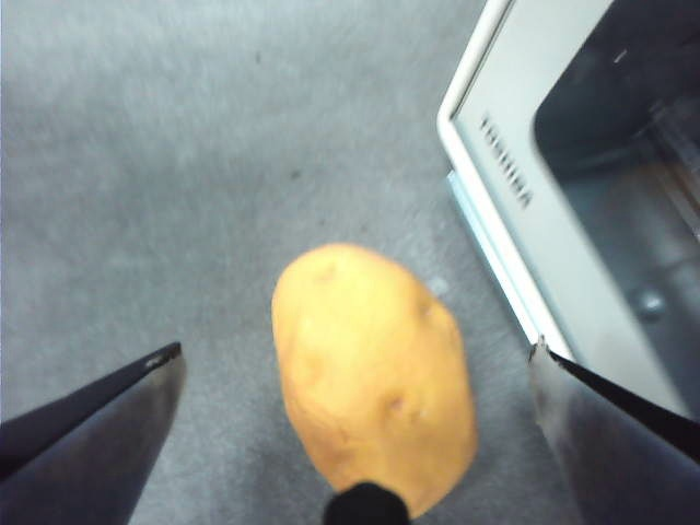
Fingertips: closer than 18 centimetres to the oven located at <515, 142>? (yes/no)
Yes
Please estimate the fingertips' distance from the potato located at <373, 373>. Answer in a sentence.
The potato located at <373, 373> is located 0.9 centimetres from the end effector's fingertips.
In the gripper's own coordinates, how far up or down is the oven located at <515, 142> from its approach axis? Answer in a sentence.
In the gripper's frame, the vertical correction needed to align with the oven located at <515, 142> is 4.8 centimetres up.
